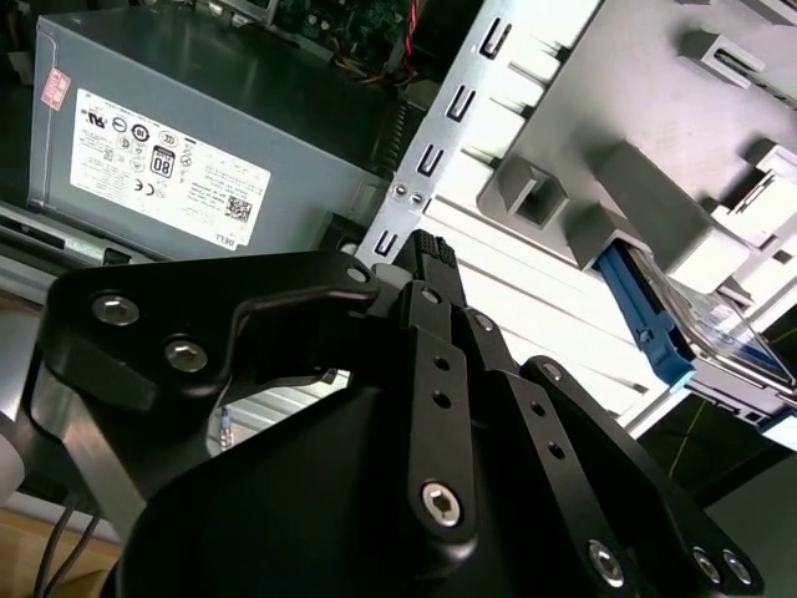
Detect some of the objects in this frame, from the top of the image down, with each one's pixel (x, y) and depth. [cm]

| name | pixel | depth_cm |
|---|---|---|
| green circuit board | [367, 31] | 29.1 |
| gray power supply unit | [162, 130] | 19.2 |

